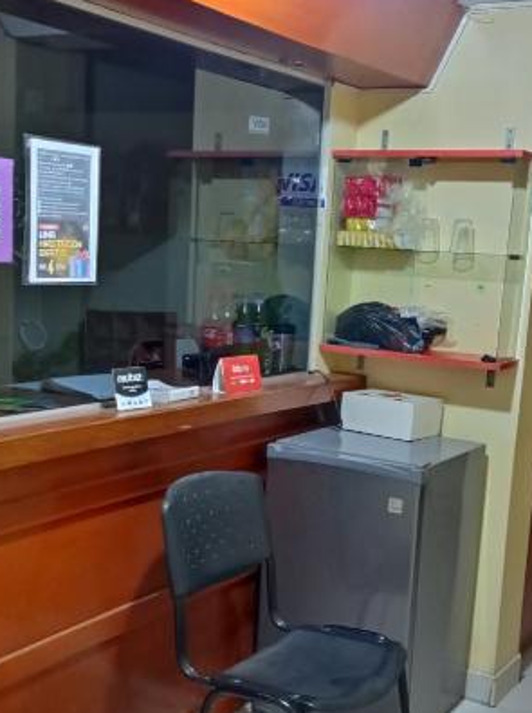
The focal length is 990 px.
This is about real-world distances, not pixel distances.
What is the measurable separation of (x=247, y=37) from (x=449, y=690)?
7.08ft

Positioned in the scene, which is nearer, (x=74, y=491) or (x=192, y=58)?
(x=74, y=491)

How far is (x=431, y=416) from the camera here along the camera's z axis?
131 inches

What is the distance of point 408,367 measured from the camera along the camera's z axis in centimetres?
351

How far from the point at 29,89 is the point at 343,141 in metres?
1.35

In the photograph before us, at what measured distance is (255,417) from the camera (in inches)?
123

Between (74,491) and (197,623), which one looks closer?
(74,491)

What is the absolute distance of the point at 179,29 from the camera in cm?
268

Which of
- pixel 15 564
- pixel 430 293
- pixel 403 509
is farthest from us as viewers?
pixel 430 293

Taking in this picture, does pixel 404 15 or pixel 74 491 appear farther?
pixel 404 15

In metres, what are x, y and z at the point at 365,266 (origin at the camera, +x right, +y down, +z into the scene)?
(0.36, -0.32, 3.60)

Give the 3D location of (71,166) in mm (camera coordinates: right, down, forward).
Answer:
(-487, -471, 2487)

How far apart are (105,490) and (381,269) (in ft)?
4.78

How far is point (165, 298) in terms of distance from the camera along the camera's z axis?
10.3ft

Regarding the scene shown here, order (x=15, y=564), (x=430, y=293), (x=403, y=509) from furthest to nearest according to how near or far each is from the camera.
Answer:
(x=430, y=293) > (x=403, y=509) > (x=15, y=564)

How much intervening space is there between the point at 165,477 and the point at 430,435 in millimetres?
1008

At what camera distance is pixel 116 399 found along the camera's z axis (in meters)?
2.58

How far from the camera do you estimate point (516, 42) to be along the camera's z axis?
3245 millimetres

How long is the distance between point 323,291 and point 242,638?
1216mm

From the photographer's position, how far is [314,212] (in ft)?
11.3

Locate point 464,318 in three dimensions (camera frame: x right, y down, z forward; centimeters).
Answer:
(67, -13, 339)

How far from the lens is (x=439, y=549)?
9.91ft

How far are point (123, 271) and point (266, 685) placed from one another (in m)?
1.22
